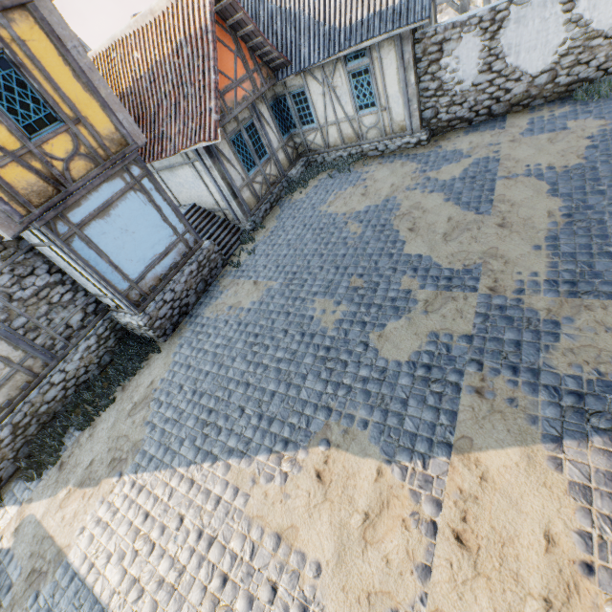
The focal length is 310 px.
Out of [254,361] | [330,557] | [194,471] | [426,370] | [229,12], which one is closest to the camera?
[330,557]

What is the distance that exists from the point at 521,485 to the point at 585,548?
2.39ft

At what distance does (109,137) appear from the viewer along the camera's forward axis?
291 inches

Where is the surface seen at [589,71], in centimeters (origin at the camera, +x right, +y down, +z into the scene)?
(834, -690, 900)

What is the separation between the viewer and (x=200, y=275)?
31.2ft

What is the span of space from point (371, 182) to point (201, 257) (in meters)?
6.22

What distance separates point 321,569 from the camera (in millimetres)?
4059

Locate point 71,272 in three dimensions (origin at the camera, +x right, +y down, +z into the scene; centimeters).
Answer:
(-607, -88, 792)

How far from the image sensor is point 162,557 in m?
4.90

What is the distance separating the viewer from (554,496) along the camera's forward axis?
3.70 meters

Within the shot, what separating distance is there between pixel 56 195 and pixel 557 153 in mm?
12045

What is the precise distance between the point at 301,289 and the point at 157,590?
6229 mm

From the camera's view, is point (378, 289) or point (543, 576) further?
point (378, 289)

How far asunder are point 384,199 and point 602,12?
23.5 ft

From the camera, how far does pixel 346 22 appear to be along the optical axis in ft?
30.6

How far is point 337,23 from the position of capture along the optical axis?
9.48 meters

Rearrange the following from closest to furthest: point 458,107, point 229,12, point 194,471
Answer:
1. point 194,471
2. point 229,12
3. point 458,107

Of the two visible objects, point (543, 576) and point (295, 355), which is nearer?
point (543, 576)

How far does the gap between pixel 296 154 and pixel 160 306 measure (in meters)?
8.82

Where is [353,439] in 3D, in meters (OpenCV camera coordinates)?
(0.78, 2.19, 5.02)

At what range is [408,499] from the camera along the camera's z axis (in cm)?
421

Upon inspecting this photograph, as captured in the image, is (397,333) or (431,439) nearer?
(431,439)

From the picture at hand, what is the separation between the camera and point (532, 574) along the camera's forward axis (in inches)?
132
